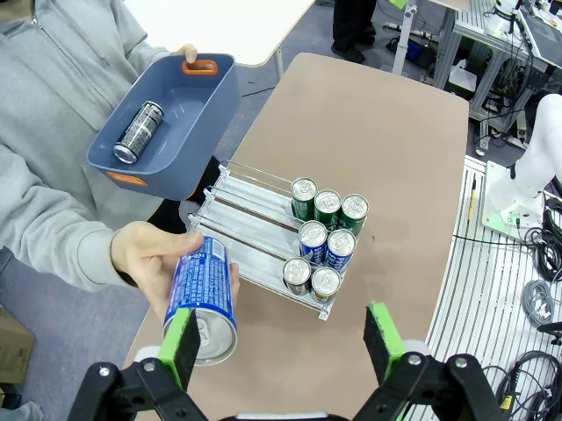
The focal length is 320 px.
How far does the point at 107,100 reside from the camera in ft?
1.744

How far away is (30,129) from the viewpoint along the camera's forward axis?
16.04 inches

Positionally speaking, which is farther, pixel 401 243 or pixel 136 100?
pixel 401 243

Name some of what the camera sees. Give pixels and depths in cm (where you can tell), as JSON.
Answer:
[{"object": "black can", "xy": [140, 132], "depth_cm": 53.1}, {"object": "dispenser", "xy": [246, 224], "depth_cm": 73.4}, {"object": "blue can", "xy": [203, 295]}, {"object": "counter", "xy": [378, 149], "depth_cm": 80.2}]

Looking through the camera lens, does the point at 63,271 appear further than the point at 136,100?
No

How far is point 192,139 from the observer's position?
1.564ft

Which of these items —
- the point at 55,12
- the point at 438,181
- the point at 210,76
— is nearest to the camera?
the point at 55,12

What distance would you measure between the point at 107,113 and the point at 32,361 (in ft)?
6.194

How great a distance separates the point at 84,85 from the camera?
47.4 centimetres

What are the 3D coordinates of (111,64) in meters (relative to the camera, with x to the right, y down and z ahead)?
(-0.348, -0.303, 0.528)

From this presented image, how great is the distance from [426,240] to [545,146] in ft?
1.300

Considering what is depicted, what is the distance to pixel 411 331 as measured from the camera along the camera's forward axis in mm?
608

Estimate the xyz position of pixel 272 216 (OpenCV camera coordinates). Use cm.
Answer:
(-2.2, 0.6, 73.7)

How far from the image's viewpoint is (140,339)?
640 mm

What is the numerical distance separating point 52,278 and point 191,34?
66.70 inches

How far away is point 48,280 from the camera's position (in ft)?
5.372

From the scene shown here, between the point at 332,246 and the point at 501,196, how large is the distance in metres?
0.622

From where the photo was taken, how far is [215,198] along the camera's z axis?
2.531 feet
